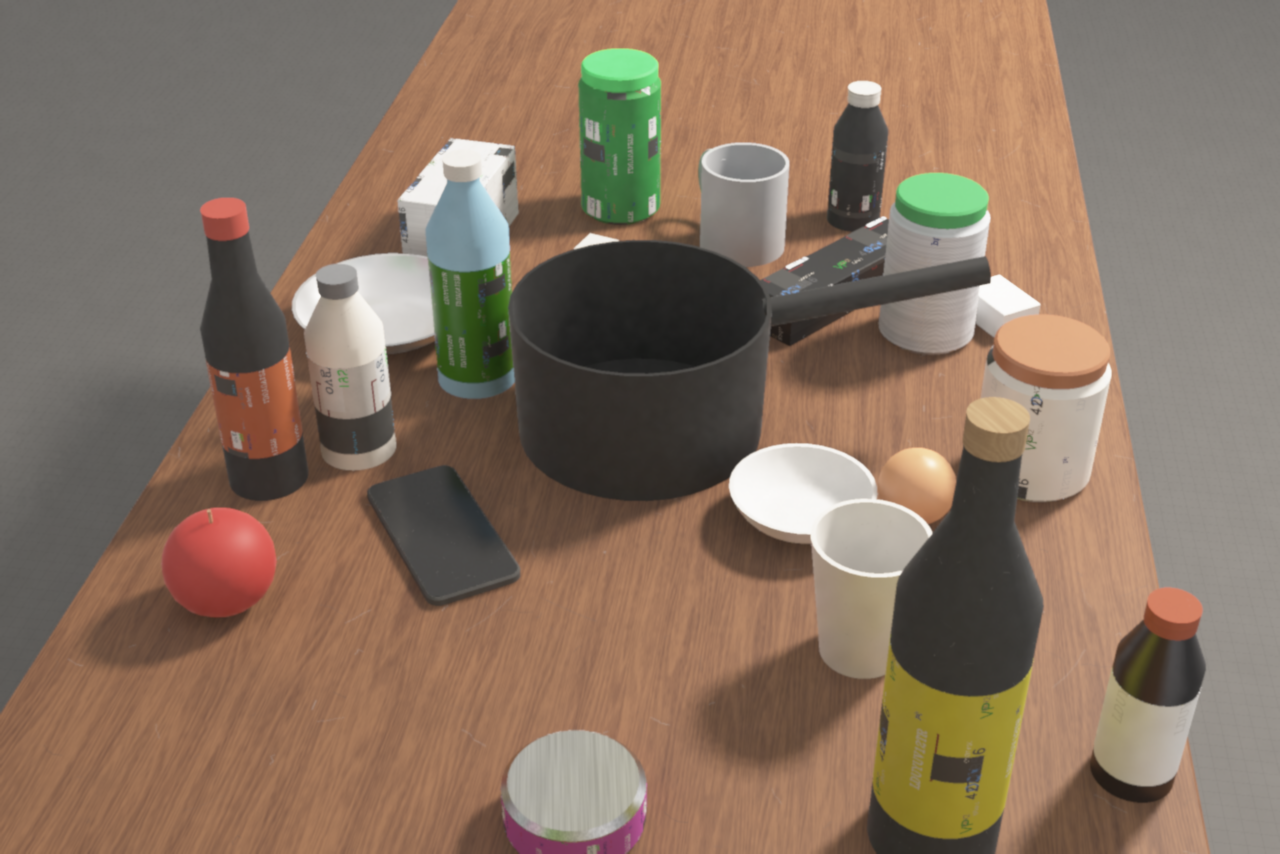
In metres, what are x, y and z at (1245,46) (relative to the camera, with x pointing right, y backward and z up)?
(1.506, -3.948, 0.946)

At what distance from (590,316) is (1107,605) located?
47.4 centimetres

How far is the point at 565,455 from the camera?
46.87 inches

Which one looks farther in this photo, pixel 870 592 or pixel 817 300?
pixel 817 300

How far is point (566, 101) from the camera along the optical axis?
1.787 meters

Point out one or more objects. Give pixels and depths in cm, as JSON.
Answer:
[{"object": "ball", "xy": [918, 483], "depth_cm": 113.4}]

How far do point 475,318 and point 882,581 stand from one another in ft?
1.437

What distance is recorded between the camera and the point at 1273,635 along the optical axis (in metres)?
2.213

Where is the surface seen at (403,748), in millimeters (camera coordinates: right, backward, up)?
(-148, -991, -201)

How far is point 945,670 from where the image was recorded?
813mm

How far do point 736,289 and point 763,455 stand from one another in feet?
0.490

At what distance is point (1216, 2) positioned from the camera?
419.4 centimetres

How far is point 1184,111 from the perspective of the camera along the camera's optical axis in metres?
3.634

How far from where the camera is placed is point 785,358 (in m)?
1.355

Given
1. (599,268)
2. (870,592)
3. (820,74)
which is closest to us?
(870,592)

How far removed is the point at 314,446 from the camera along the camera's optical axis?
1252 millimetres

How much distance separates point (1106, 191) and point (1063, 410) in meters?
2.324
